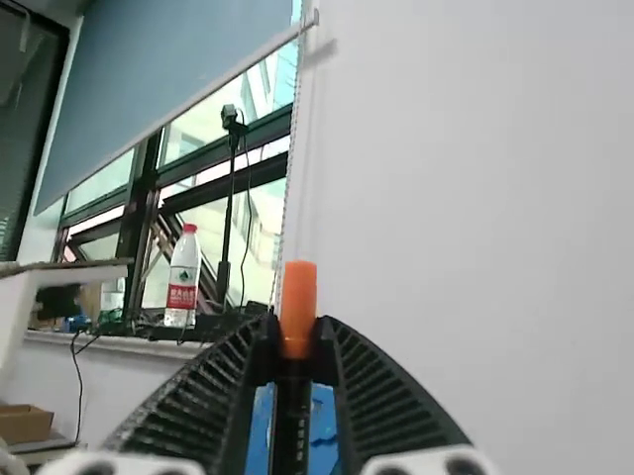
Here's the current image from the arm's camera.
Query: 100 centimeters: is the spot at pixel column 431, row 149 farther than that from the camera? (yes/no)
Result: no
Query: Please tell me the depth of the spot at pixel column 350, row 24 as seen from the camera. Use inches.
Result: ~29.0 inches
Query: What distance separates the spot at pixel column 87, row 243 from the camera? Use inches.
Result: ~79.9 inches
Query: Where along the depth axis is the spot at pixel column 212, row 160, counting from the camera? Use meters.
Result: ~1.352 meters
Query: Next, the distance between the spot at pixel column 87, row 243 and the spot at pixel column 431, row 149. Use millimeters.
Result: ~1911 millimeters
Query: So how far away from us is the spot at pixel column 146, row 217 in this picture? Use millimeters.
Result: ~1555 millimeters
